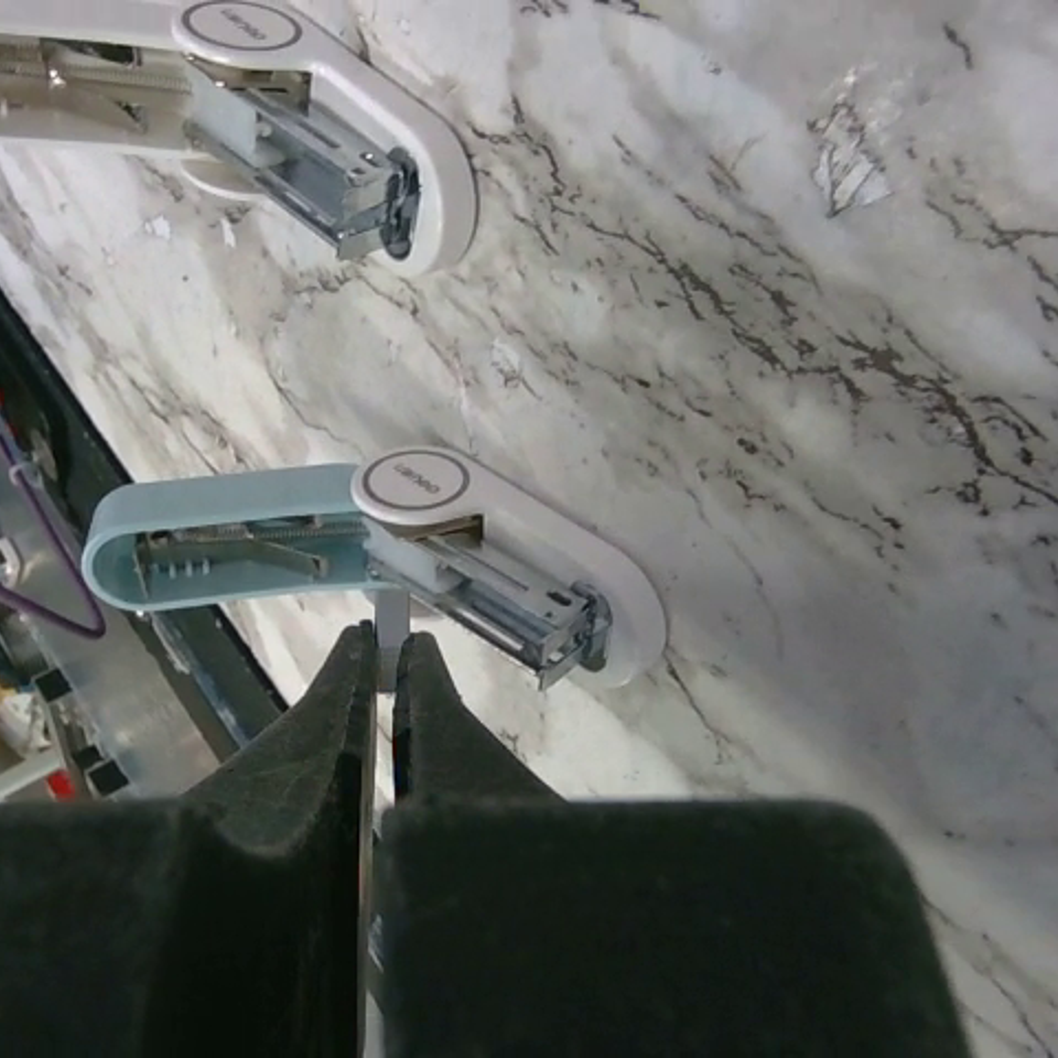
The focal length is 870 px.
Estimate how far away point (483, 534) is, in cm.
16.3
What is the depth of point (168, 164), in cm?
22.9
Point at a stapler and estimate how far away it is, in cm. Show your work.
Pixel: (419, 523)
Edges: (105, 496), (658, 598)
Size in the image = √((658 - 105)² + (598 - 496)²) = 562 px
True size ≈ 10.8 cm
Depth = focal length × true size / size in the image = 870 × 10.8 / 562 = 16.7 cm
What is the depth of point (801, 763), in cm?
14.0
